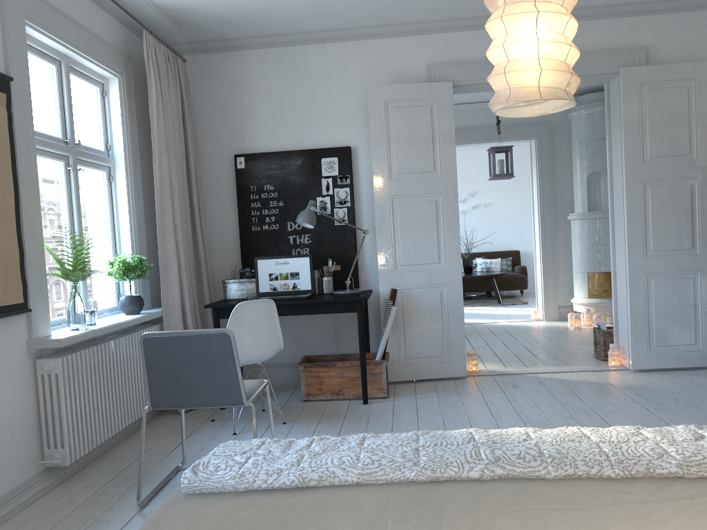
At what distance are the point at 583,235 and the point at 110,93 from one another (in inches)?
215

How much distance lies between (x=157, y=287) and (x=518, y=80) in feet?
10.8

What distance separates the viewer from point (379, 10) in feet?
14.7

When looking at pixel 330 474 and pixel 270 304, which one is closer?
pixel 330 474

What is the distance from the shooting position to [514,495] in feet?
4.35

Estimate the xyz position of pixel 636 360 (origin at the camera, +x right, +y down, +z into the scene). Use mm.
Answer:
(2204, 658, 4772)

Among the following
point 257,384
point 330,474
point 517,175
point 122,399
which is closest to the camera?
point 330,474

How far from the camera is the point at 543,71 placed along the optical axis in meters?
2.13

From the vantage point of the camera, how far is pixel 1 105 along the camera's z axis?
2.85m

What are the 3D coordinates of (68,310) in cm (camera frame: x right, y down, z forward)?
(-153, 19, 329)

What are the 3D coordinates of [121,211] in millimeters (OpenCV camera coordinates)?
(-1589, -444, 4200)

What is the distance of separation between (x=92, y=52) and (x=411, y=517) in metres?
3.58

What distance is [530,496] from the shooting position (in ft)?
4.33

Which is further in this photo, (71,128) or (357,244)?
(357,244)

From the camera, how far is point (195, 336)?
104 inches

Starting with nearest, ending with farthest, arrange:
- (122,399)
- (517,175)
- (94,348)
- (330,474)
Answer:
(330,474) → (94,348) → (122,399) → (517,175)

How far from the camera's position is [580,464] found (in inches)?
55.2

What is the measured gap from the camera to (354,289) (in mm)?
4769

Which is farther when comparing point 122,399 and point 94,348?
point 122,399

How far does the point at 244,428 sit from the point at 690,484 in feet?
9.68

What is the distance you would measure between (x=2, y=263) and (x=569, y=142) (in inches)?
266

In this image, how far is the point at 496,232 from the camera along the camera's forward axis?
11773 mm

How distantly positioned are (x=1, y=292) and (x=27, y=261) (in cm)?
27
